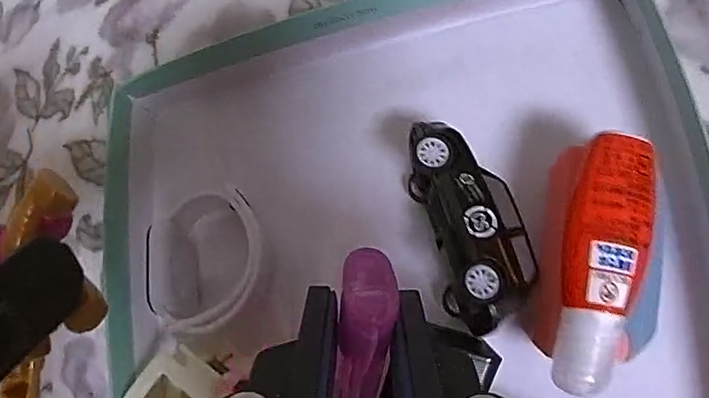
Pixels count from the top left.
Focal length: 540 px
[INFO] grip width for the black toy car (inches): 1
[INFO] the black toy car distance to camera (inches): 6
